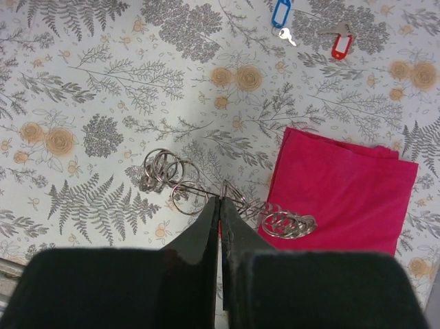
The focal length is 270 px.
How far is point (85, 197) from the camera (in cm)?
38.3
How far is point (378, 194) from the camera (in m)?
0.389
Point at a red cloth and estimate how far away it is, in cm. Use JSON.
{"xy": [345, 192], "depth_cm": 38.8}
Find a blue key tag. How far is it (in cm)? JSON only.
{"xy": [280, 12], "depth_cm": 40.5}
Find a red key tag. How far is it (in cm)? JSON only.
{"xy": [340, 46], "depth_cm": 40.9}
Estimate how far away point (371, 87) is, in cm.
41.5
